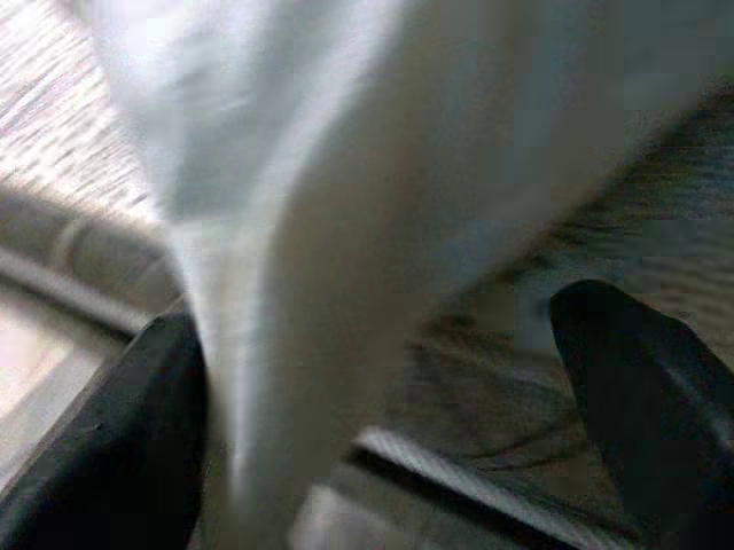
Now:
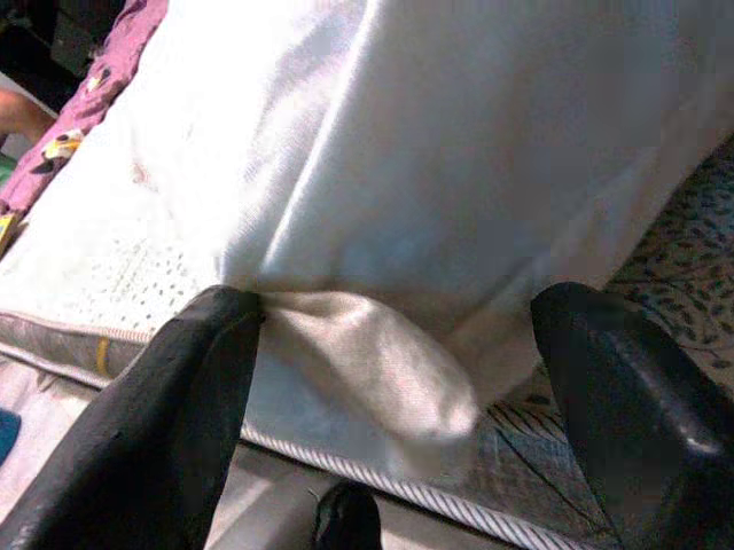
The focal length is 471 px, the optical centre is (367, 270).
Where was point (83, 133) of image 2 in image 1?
out of view
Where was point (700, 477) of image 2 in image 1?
on the gripper
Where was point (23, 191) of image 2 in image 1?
out of view
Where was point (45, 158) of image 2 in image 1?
out of view
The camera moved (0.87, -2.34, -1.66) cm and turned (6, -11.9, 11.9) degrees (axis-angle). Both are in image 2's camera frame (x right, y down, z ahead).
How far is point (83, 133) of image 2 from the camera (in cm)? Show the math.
In image 1: out of view, so can't triangulate
Depth by eye ≈ 101.2 cm
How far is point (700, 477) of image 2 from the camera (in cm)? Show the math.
In image 1: it moves with the camera, so can't triangulate
Depth by eye ≈ 5.6 cm
